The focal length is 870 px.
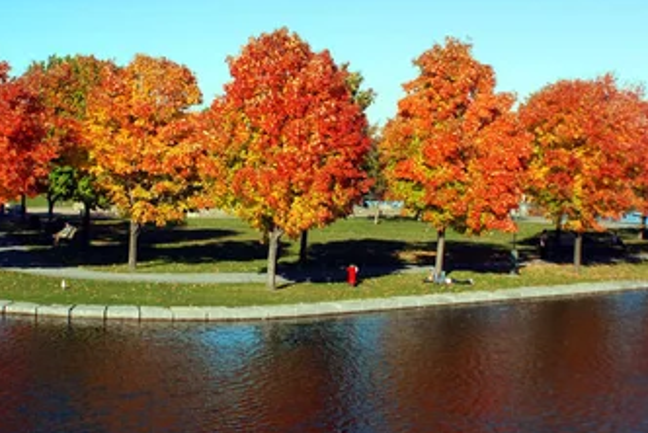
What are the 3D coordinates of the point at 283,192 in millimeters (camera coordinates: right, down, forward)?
(-1670, -1030, 36261)

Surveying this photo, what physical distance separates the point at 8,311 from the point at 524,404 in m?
18.6

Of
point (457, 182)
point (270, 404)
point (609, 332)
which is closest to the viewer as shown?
point (270, 404)

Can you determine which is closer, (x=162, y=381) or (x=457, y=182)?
(x=162, y=381)

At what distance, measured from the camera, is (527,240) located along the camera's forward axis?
6832 cm

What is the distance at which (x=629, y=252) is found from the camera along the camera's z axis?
6137 cm

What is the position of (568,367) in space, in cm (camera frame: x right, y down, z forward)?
(799, 491, 2880)

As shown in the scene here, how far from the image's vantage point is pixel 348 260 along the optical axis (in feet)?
163

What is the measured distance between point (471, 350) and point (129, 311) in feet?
40.3

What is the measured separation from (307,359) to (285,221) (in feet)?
33.2

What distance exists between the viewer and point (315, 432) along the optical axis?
69.1ft

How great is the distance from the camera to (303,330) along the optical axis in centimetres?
3174

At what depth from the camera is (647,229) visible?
75643 mm

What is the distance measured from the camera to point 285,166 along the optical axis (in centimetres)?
3594

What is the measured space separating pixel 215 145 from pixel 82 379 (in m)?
15.9

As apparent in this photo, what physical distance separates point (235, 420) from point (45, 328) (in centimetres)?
1110

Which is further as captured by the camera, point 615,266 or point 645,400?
point 615,266

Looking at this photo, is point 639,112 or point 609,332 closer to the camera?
point 609,332

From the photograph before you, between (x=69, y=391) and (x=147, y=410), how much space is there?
2.57m

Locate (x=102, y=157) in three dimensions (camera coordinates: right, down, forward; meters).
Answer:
(-10.23, -2.76, 39.95)

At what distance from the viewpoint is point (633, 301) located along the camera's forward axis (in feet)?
142

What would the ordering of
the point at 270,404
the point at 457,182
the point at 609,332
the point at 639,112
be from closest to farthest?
the point at 270,404 < the point at 609,332 < the point at 457,182 < the point at 639,112

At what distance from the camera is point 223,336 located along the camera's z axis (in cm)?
3002
